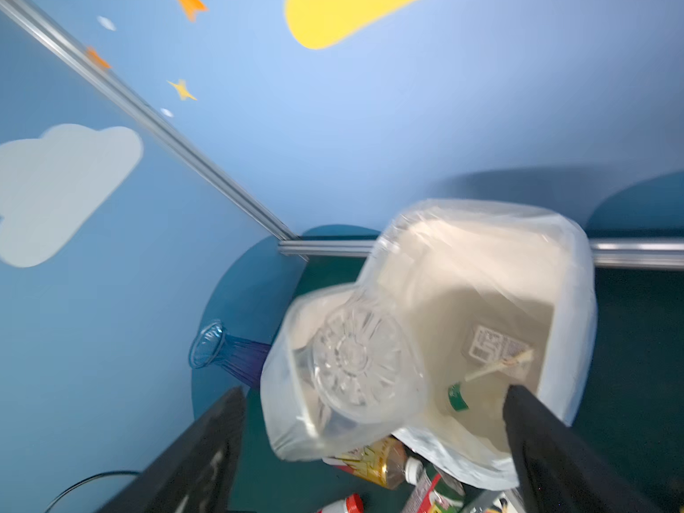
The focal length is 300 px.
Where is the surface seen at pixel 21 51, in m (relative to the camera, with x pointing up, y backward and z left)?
(0.348, -0.570, 0.577)

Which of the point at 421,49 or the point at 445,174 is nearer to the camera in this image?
the point at 421,49

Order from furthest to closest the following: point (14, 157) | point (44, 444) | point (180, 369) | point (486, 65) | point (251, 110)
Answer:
point (180, 369), point (44, 444), point (14, 157), point (251, 110), point (486, 65)

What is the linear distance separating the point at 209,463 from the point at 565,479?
86 millimetres

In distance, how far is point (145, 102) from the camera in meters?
0.65

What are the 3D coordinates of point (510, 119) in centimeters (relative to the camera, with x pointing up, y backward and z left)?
(16.5, -35.3, -21.6)

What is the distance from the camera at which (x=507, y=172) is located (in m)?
0.42

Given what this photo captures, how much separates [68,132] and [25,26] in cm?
16.8

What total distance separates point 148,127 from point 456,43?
0.69 metres

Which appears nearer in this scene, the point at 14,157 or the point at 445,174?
the point at 445,174

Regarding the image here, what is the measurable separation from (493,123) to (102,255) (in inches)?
30.21

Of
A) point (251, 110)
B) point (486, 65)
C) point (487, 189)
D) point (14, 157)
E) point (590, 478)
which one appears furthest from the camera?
point (14, 157)

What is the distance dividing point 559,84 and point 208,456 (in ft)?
1.36

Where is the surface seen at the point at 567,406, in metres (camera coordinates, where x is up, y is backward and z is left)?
(-0.103, -0.214, -0.167)

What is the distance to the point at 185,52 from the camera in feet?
1.58

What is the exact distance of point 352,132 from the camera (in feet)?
1.59

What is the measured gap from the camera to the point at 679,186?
33.8 cm

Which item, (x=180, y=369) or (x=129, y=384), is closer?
(x=129, y=384)

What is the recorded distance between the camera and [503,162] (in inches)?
16.20

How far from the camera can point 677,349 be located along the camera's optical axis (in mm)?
383

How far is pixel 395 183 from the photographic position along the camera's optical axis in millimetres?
550

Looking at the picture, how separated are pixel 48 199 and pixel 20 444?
40.9 cm

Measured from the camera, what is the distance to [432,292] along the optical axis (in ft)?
1.55
